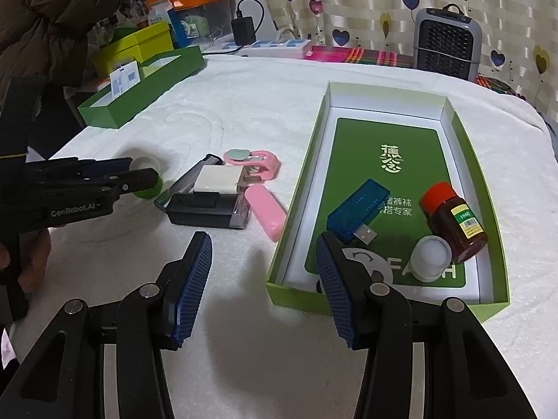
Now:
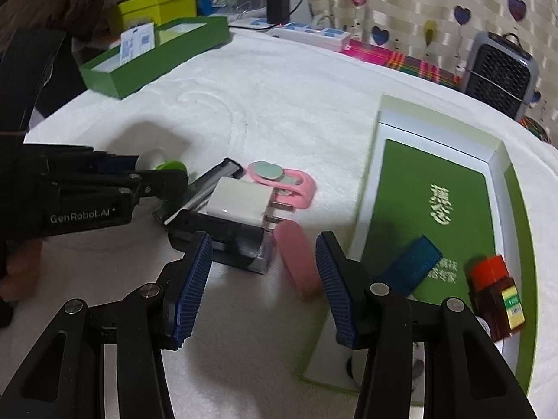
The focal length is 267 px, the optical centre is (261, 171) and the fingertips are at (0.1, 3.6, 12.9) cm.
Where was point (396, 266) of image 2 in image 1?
[346, 203]
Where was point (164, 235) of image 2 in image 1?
[165, 217]
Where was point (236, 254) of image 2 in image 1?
[218, 215]
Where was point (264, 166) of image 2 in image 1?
[235, 152]
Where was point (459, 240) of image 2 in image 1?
[412, 182]
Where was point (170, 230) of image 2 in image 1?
[168, 209]
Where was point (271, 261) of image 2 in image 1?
[248, 220]
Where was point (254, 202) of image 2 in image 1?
[229, 178]
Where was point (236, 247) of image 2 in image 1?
[217, 210]
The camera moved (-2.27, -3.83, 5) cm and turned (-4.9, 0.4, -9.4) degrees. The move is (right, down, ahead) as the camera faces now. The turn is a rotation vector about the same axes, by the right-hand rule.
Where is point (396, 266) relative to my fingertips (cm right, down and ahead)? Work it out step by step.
Match in image 1: (346, 203)
Lens distortion: too large to triangulate
Depth by eye ≈ 13.6 cm
Right of the camera ≈ 8.0 cm
Down from the camera ≈ 5.6 cm
Offset = (right, down, depth) - fingertips = (8.0, 5.6, 13.6) - (0.1, 3.6, 12.9) = (7.9, 2.0, 0.7) cm
Between the fingers? no
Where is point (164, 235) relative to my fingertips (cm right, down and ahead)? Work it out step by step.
Match in image 1: (165, 217)
Lens distortion: small
With the camera's turn undone = (165, 217) rotated by (4.9, -0.4, 9.4) degrees = (159, 178)
Parallax in y = 178 - 235 = -57 px
Pixels from centre = 178 - 171 = 7 px
Depth = (focal length × move down - pixels from centre × move ahead) / parallax = (267 × (-3.83) - 7 × 5) / (-57) = (-1022.61 - 35) / (-57) = -1057.61 / (-57) = 18.6 cm
Right of the camera ≈ -7.2 cm
Down from the camera ≈ 4.8 cm
Offset = (right, down, depth) - fingertips = (-7.2, 4.8, 18.6) - (0.1, 3.6, 12.9) = (-7.3, 1.2, 5.7) cm
Between the fingers? no
